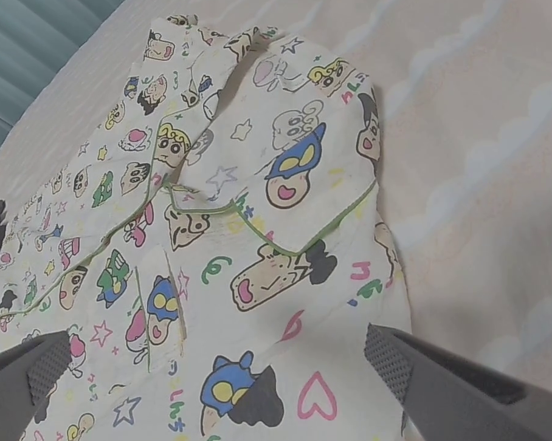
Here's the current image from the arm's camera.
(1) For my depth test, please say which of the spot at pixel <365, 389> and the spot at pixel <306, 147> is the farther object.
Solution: the spot at pixel <306, 147>
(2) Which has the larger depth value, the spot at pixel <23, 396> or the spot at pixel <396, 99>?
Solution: the spot at pixel <396, 99>
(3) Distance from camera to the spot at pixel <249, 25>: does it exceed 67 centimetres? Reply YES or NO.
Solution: NO
